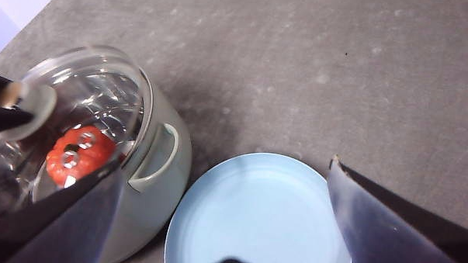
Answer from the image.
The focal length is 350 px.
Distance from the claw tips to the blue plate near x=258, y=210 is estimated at 12 inches.
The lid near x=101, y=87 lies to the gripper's left.
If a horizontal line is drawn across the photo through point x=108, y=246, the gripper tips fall above it.
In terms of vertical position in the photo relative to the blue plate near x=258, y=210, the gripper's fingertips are further up.
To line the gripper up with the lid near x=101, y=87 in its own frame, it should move 7 inches to the left and 3 inches down.
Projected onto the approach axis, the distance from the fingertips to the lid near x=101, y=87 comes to 13 inches.
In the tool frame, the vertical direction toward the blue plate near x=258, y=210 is down.
